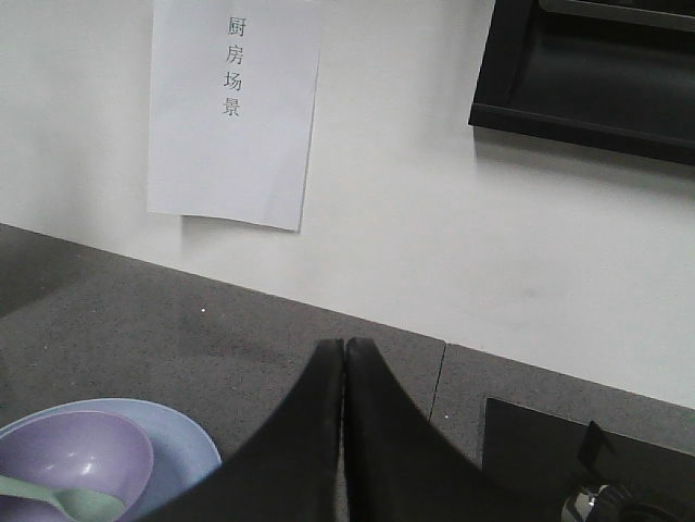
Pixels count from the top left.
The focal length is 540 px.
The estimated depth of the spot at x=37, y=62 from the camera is 0.769 m.
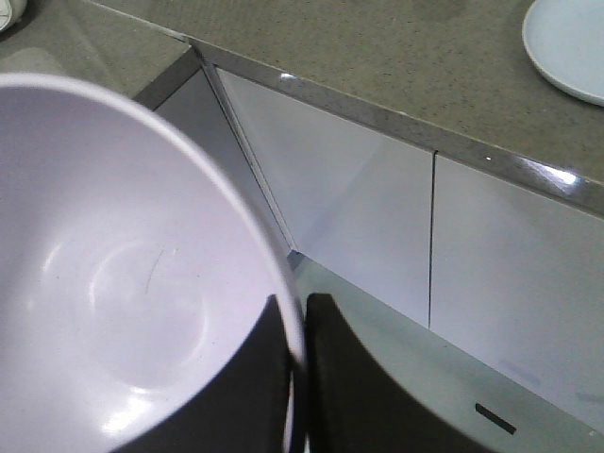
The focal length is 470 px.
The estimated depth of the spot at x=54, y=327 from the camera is 0.160 m.
